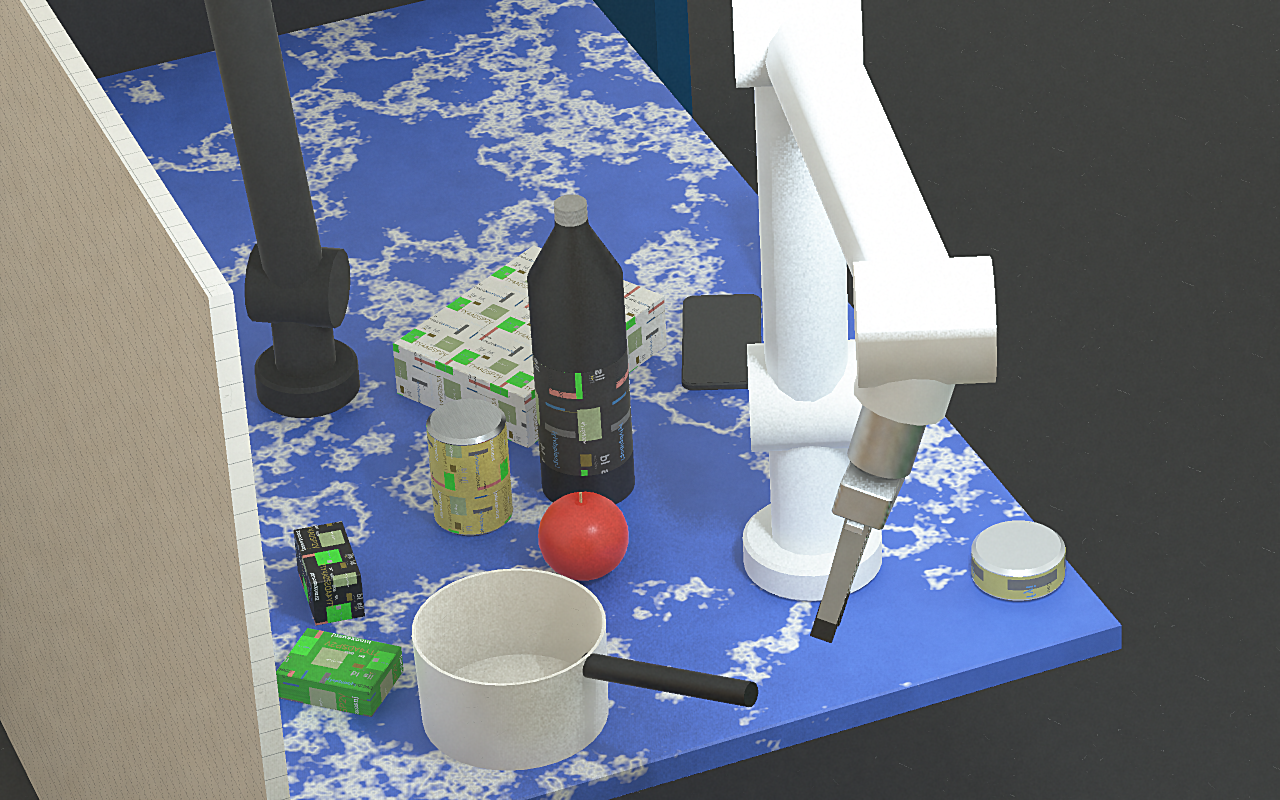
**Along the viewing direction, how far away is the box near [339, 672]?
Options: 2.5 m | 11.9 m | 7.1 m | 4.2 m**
4.2 m

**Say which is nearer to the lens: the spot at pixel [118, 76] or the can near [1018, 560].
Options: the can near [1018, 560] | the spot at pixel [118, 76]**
the can near [1018, 560]

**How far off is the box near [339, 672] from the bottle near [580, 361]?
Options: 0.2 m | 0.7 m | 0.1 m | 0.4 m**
0.4 m

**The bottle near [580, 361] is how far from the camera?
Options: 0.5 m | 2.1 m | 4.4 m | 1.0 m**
4.4 m

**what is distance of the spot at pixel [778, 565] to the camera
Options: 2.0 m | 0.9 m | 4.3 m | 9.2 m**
4.3 m

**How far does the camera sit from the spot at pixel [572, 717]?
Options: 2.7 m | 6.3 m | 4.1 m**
4.1 m

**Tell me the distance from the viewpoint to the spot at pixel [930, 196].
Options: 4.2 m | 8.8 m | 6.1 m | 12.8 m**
6.1 m

